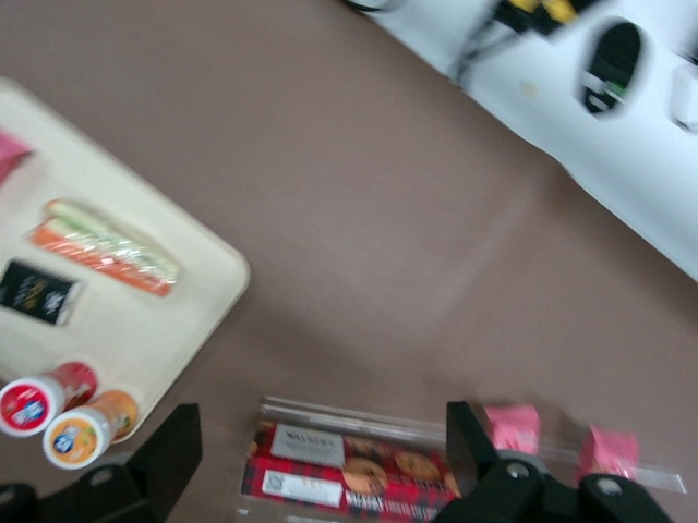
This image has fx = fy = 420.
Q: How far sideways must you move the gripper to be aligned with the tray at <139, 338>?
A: Left: 24.1 cm
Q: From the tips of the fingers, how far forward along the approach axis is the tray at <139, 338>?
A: About 32.1 cm
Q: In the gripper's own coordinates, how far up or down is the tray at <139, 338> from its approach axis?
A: Down: 7.7 cm
